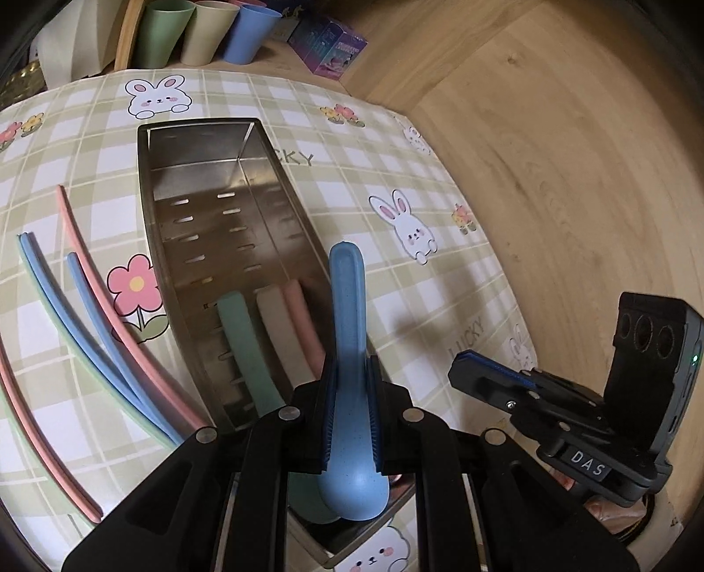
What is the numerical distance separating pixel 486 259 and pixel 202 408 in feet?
1.411

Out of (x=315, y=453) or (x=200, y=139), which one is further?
(x=200, y=139)

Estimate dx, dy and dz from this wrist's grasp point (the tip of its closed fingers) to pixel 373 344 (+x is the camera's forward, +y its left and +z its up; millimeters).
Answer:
(74, -18, -5)

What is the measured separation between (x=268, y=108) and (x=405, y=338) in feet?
0.950

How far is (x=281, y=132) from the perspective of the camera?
244 millimetres

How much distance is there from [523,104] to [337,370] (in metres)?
0.516

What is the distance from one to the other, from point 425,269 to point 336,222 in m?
0.112

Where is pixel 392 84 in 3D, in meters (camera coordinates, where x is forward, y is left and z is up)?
(0.390, -0.079, 0.386)

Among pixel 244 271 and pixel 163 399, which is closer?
pixel 163 399

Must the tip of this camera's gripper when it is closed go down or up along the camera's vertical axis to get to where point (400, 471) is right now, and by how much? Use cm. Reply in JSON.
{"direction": "down", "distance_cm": 1.8}

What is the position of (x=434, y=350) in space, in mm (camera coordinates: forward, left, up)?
(244, -80, -54)

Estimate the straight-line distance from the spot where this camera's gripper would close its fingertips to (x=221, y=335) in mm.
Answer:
77

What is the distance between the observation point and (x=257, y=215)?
19.0 centimetres

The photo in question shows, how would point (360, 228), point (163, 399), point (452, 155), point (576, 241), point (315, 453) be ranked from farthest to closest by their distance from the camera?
point (452, 155) > point (576, 241) > point (360, 228) > point (163, 399) > point (315, 453)

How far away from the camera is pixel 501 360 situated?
0.317 metres

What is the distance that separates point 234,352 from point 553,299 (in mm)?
485

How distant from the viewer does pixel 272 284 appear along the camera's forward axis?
6.96 inches

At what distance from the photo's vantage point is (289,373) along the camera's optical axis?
5.69 inches

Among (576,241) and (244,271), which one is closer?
(244,271)

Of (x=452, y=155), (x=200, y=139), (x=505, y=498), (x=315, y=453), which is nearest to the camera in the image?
(x=505, y=498)

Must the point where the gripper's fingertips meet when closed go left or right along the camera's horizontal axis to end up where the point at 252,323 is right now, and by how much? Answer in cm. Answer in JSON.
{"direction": "left", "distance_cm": 5.4}

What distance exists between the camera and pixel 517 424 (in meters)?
0.106

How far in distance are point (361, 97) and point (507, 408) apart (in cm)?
52.5

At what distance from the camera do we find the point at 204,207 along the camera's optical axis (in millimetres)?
167

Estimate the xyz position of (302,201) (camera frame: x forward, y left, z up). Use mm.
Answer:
(221, 41, 78)

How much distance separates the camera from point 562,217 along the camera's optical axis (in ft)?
1.098

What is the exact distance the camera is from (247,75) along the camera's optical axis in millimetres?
256
